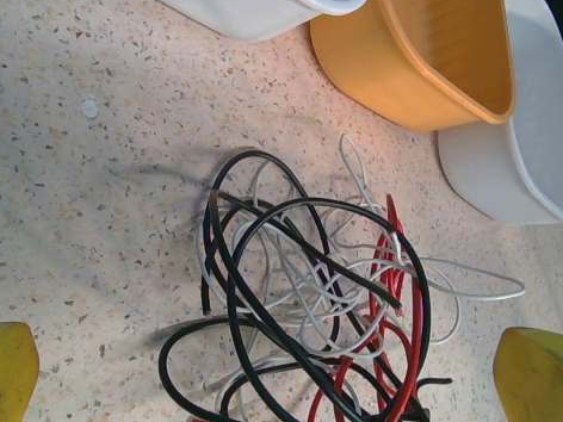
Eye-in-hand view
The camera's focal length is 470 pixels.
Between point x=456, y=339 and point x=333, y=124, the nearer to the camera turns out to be point x=333, y=124.
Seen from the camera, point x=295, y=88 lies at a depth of 10.8 inches.
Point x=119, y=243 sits 7.2 inches from the camera.
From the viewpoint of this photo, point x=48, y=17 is 6.9 inches away.
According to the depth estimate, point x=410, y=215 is 13.3 inches from the camera.
